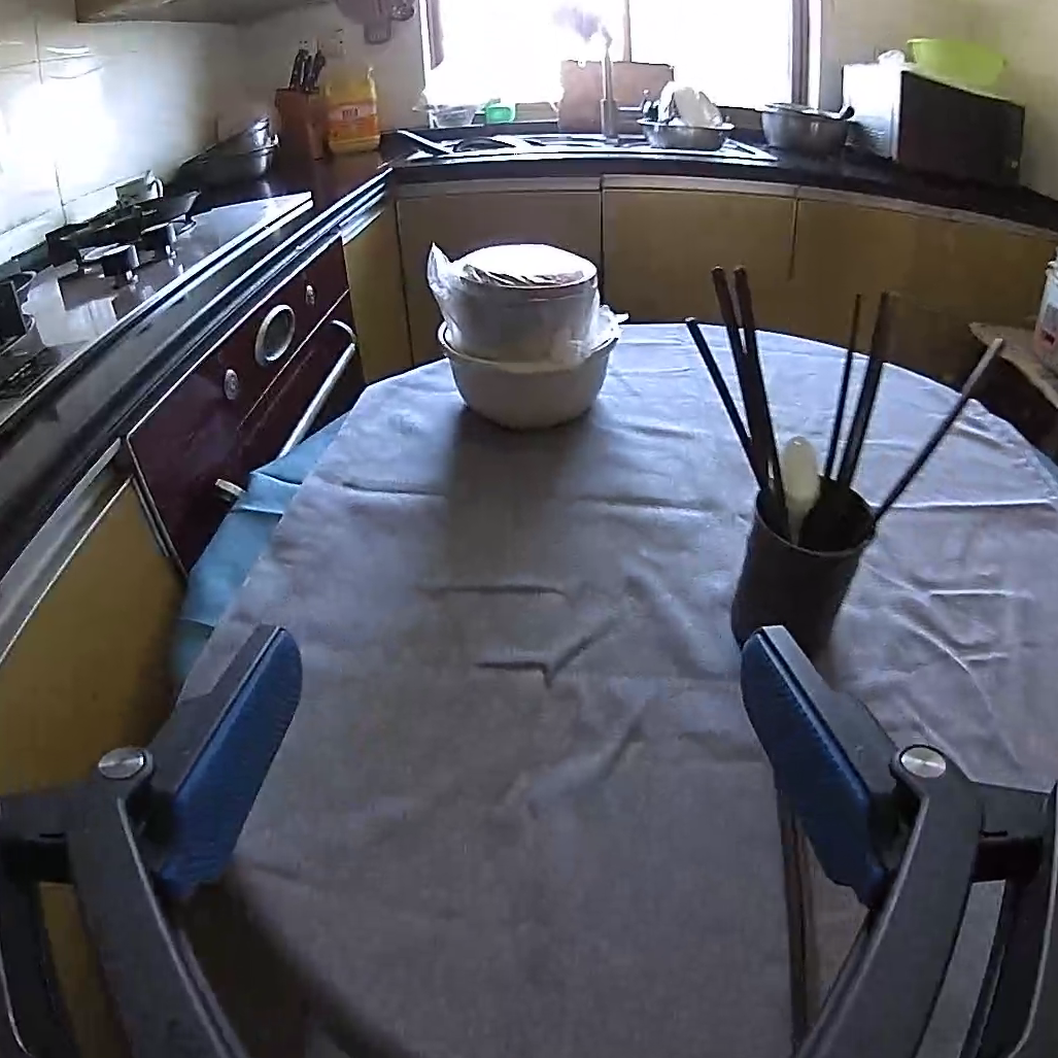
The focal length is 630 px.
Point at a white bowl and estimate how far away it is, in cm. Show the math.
Location: (525, 396)
Opposite edges: (453, 375), (604, 379)
Span in the image = √((604 − 453)² + (379 − 375)²) = 151 px
Actual span ≈ 14.9 cm
Distance from the camera = focal length × actual span / span in the image = 630 × 14.9 / 151 = 62.2 cm
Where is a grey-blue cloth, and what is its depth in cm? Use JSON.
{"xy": [508, 847], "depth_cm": 29.7}
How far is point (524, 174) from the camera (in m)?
1.187
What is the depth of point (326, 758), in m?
0.343
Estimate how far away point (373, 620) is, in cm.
43.6
